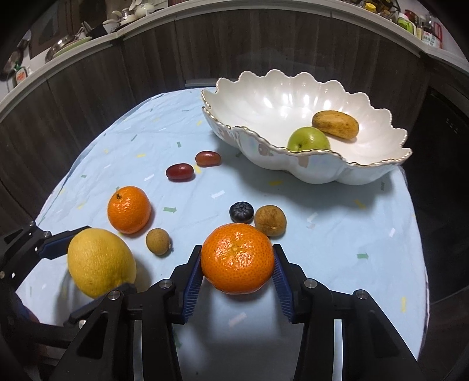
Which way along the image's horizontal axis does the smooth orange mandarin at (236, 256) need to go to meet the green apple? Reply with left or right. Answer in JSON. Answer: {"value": "right"}
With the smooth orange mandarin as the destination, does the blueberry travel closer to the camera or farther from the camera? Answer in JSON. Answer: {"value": "closer"}
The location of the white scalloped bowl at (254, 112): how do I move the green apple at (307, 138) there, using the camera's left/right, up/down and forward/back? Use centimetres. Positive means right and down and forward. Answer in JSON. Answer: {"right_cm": -3.9, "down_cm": -8.6, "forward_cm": 11.4}
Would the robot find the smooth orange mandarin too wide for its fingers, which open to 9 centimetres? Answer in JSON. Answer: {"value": false}
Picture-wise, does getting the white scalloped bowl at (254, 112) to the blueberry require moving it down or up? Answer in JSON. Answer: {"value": "down"}
